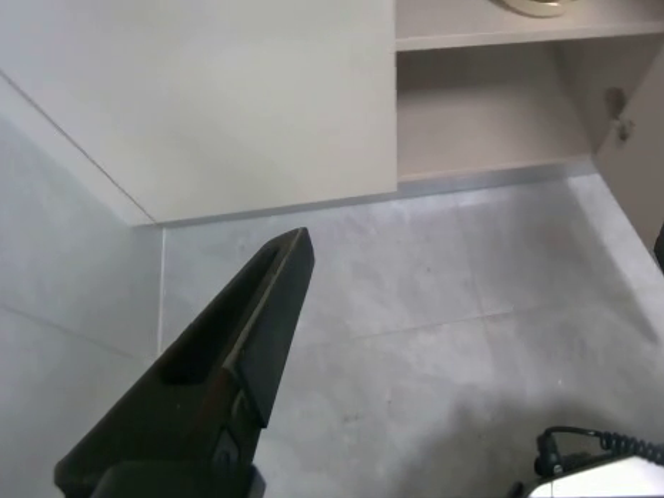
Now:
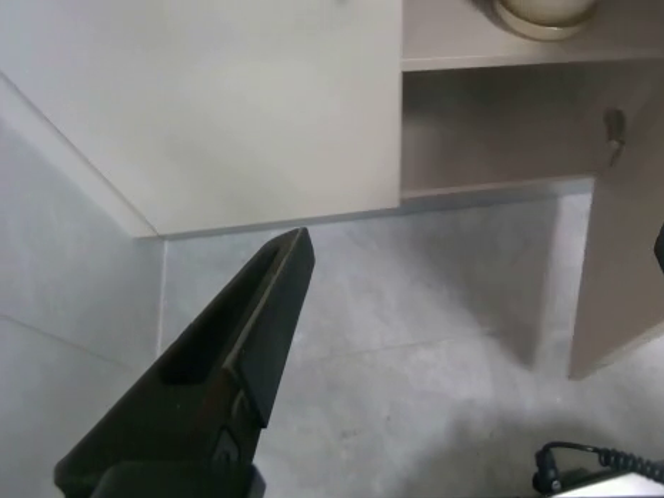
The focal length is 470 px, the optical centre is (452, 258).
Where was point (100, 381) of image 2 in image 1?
[102, 370]
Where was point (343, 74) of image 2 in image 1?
[335, 56]
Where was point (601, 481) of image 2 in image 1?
[604, 465]
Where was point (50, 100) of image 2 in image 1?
[38, 88]
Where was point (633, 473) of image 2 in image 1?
[635, 456]
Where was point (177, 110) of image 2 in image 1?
[168, 96]
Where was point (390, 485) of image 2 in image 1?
[393, 470]
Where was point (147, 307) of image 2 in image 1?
[147, 296]
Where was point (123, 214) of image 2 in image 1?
[119, 203]
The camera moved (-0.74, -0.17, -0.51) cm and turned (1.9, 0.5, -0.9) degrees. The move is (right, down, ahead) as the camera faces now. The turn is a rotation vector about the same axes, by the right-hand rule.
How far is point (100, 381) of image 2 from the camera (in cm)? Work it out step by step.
Same point in image 1: (102, 370)
Lens distortion: small
Without the rotation = (102, 370) rotated by (-1.9, -0.5, 0.9) degrees = (91, 382)
Parallax in x = 91 - 100 = -9 px, too small to triangulate
Depth: about 60.7 cm
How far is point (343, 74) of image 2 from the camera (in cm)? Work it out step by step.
Same point in image 1: (335, 56)
Lens distortion: small
Without the rotation = (335, 56) rotated by (-1.9, -0.5, 0.9) degrees = (335, 72)
Parallax in x = 335 - 343 = -8 px, too small to triangulate
Depth: about 54.3 cm
